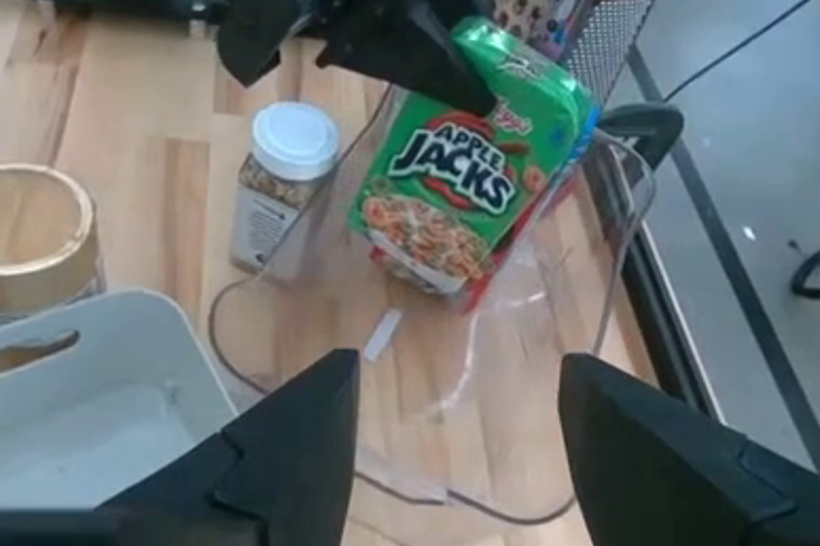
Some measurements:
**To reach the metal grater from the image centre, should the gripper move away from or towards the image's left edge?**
away from

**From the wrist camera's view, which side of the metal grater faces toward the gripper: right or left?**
left

